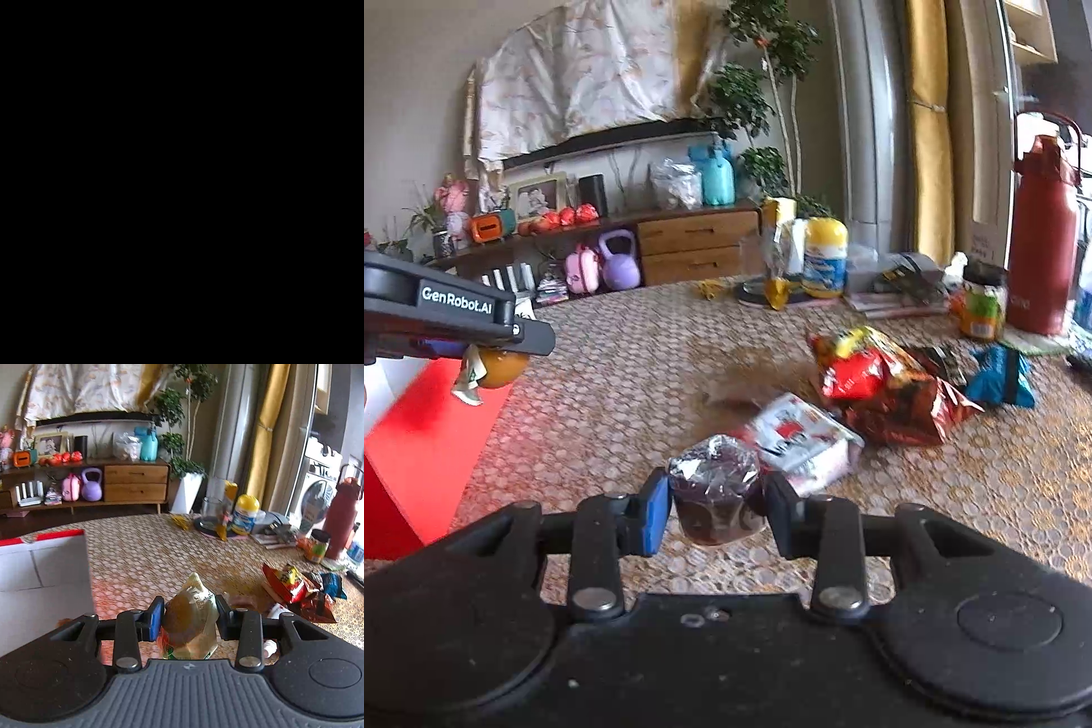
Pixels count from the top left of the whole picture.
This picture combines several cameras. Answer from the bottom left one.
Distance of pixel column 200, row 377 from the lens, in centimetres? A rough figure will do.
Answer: about 126cm
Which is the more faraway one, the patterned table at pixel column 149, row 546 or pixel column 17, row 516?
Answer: pixel column 17, row 516
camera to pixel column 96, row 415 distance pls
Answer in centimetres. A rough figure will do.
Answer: about 136cm
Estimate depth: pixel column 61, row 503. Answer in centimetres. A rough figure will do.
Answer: about 144cm
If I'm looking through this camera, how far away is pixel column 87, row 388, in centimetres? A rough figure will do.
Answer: about 116cm
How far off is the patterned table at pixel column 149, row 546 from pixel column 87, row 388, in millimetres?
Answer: about 1548mm
